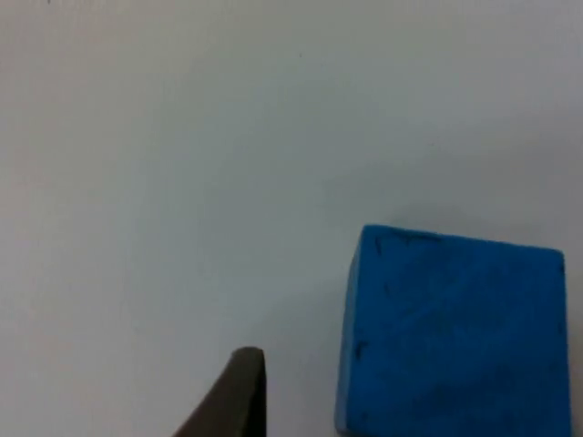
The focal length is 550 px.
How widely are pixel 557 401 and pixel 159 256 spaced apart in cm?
12.4

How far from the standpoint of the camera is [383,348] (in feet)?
0.406

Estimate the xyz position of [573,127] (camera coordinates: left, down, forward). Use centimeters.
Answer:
(-10.2, -3.9, 20.3)

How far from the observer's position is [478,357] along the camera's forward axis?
12.2 centimetres

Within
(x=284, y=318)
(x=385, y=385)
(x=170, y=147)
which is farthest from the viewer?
(x=170, y=147)

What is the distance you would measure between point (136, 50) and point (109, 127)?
0.034m

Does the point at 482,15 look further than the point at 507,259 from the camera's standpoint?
Yes

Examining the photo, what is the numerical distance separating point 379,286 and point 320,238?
0.198 feet

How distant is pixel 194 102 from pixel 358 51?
65mm

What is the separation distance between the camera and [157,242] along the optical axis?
0.187 meters

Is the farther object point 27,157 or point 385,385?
point 27,157

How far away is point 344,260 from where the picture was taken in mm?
185

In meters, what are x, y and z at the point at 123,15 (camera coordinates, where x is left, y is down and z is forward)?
(0.065, -0.085, 0.218)

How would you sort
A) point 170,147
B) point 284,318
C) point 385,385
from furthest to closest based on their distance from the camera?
point 170,147 > point 284,318 > point 385,385

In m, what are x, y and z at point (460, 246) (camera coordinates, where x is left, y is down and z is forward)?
(-0.040, 0.003, 0.131)

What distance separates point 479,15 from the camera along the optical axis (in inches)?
8.63

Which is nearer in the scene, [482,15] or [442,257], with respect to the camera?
[442,257]

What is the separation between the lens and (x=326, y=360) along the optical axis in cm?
17.4

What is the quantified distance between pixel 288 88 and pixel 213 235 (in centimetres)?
6.4

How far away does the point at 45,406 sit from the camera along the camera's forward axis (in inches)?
6.68

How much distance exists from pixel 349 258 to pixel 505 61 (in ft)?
0.326

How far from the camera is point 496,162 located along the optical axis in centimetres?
19.8

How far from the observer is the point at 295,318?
17.9cm
